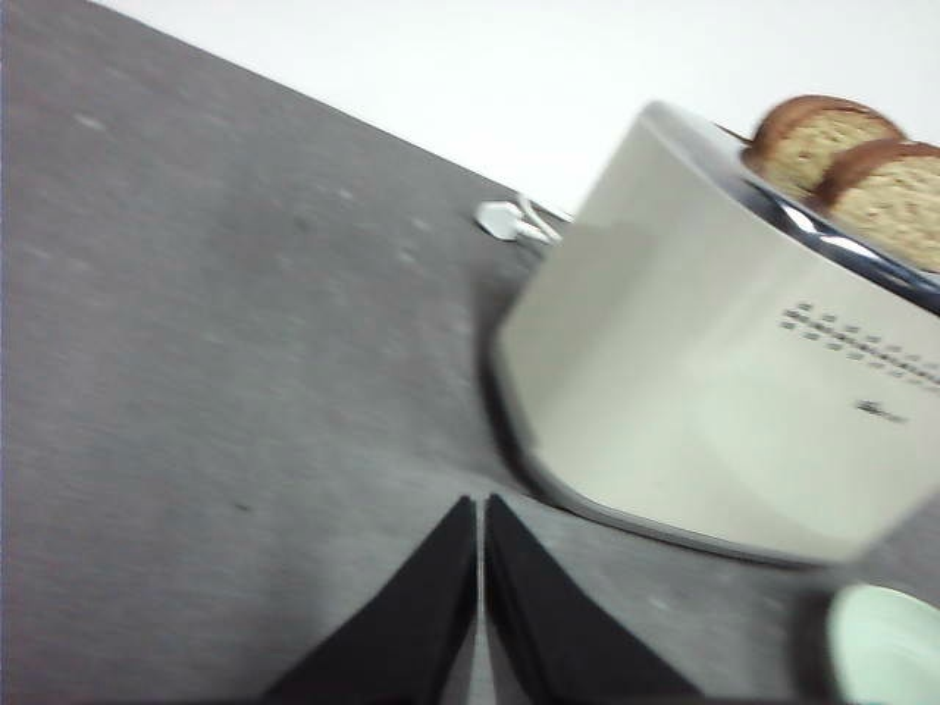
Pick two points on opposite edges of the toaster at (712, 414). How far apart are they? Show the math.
Physical size ≈ 17.2 cm
Edge pixels: (635, 530), (839, 225)
Size in the image = sqrt((839 - 635)^2 + (530 - 225)^2) = 367 px
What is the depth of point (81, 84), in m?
0.459
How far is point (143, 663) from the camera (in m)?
0.196
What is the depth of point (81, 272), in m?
0.313
